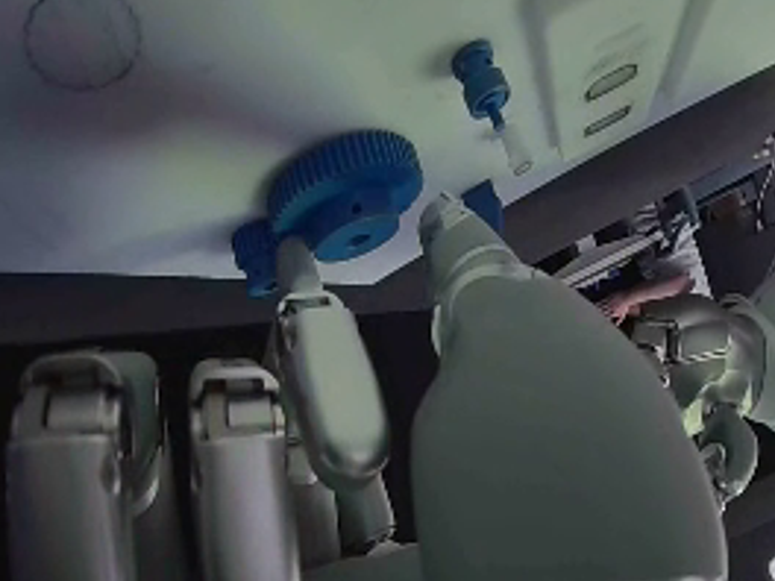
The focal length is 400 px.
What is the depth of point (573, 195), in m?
0.316
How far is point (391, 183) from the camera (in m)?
0.137
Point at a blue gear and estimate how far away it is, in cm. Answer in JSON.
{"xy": [330, 192], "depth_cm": 12.9}
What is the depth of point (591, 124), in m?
0.167
